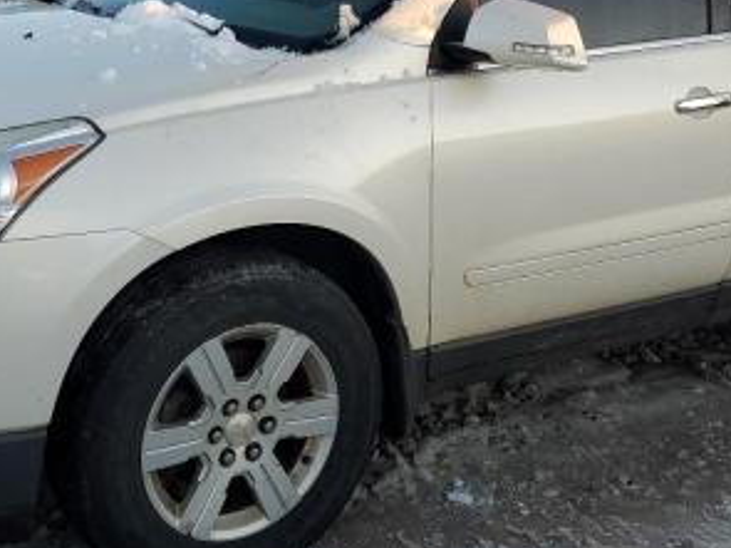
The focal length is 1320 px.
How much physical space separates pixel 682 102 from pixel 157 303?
1624mm

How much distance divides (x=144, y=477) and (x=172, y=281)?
0.44m

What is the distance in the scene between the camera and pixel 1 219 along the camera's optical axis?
104 inches

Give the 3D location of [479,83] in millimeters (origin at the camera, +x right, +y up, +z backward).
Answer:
(285, 476, -3263)

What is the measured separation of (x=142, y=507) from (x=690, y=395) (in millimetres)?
2181

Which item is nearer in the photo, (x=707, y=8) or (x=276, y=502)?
(x=276, y=502)

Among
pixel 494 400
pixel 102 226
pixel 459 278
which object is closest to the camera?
pixel 102 226

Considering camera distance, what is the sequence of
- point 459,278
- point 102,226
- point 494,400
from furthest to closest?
point 494,400 > point 459,278 > point 102,226

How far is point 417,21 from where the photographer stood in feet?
10.6

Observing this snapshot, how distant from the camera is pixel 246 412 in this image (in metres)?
3.04

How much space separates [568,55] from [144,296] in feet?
3.71

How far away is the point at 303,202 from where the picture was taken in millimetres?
2963

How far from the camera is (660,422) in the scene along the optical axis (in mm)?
4204

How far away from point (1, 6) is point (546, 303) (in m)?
1.84

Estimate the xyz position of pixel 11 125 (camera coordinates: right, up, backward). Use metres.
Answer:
(-0.74, 0.31, -2.76)

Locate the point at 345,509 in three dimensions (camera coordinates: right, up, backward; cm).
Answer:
(-5, -63, -353)

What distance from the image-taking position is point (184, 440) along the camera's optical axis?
9.74 feet

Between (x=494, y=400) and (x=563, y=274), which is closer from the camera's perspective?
(x=563, y=274)

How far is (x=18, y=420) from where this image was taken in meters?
2.74

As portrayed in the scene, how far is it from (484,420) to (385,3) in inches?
58.3

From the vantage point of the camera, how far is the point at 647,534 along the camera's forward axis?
3.49 meters

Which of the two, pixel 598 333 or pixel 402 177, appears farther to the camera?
pixel 598 333

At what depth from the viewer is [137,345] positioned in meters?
2.81
